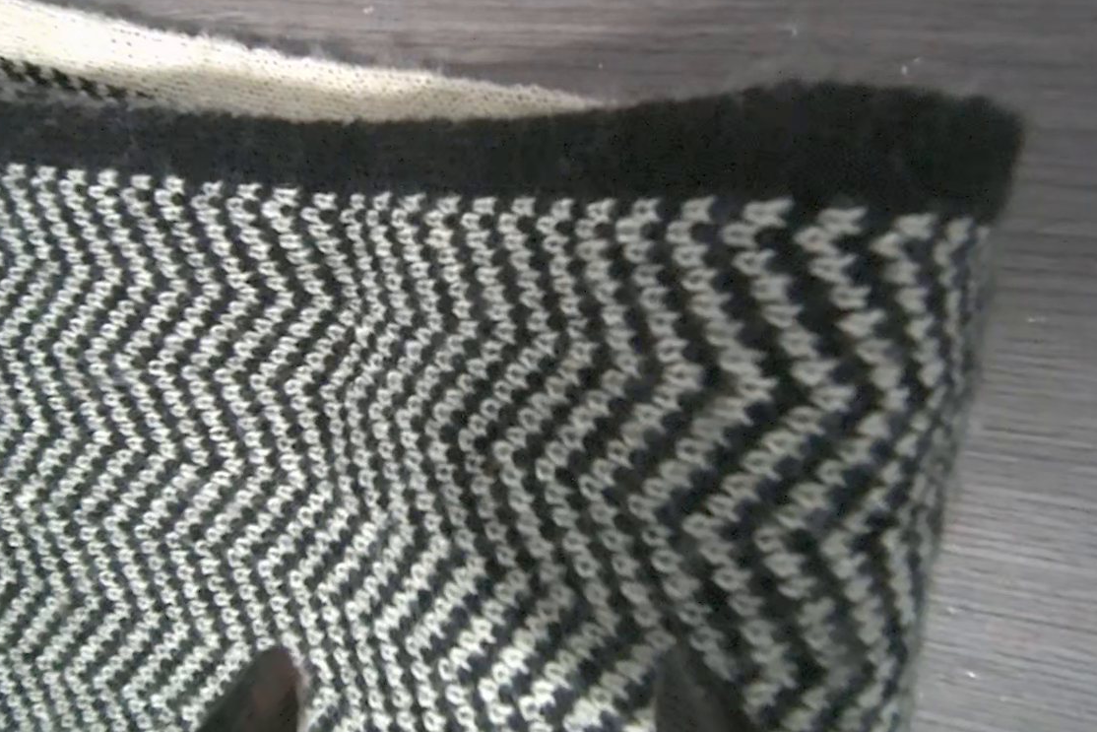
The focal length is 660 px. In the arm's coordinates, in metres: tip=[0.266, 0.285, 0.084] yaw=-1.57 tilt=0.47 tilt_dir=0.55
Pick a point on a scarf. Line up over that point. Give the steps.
Scarf: at (295, 373)
Where the gripper would land: (560, 550)
Error right in the picture: about -0.061 m
Error up in the picture: about 0.031 m
Picture right, in the arm's axes = (cos(yaw), sin(yaw)) = (cos(-1.57), sin(-1.57)) = (0.001, -1.000)
Picture up, in the arm's axes = (-sin(yaw), cos(yaw)) = (1.000, 0.001)
Move = error right * picture right + error up * picture up = -0.061 * (0.001, -1.000) + 0.031 * (1.000, 0.001) = (0.031, 0.061) m
Target = tip + move = (0.266, 0.285) + (0.031, 0.061) = (0.297, 0.346) m
Length of the move = sqrt(0.031^2 + 0.061^2) = 0.068 m
Lined up to begin with (within 0.02 m)? 0.068 >= 0.02, so no
